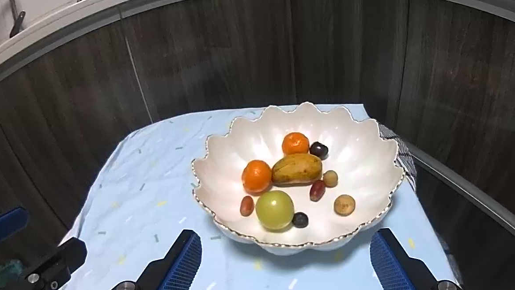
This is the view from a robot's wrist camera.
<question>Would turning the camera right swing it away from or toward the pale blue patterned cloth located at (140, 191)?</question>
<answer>Away from</answer>
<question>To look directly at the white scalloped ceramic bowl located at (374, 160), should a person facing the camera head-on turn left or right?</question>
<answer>Left</answer>
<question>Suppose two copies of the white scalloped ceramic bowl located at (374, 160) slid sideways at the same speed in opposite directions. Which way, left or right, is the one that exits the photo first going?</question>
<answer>Right</answer>
